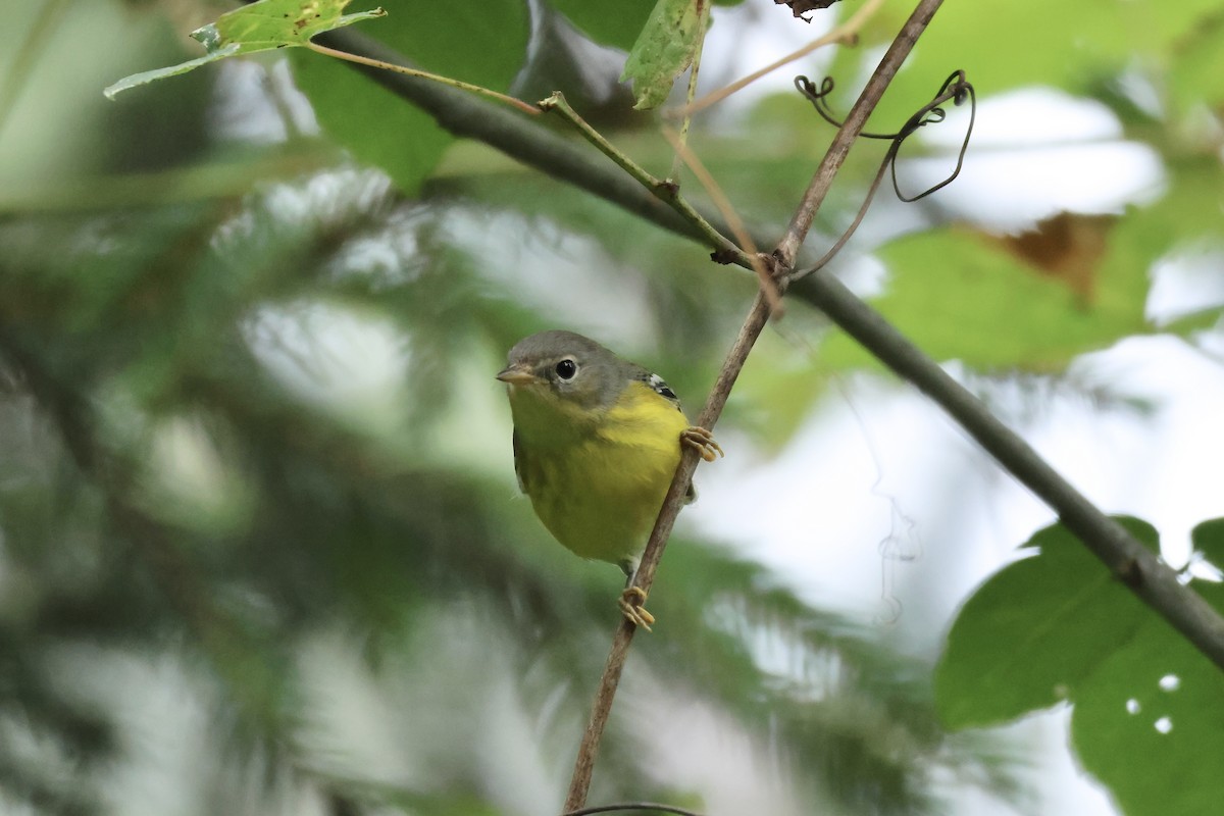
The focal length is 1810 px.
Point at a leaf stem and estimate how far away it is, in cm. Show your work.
Position in the image: (423, 74)
Edge pixels: (306, 43), (539, 109)
Size in the image = √((539 - 306)² + (109 - 43)²) = 242 px
True size ≈ 6.0 cm
Depth = focal length × true size / size in the image = 1810 × 6.0 / 242 = 44.9 cm
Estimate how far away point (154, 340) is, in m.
0.670
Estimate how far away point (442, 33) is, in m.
0.512
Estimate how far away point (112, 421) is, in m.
0.659
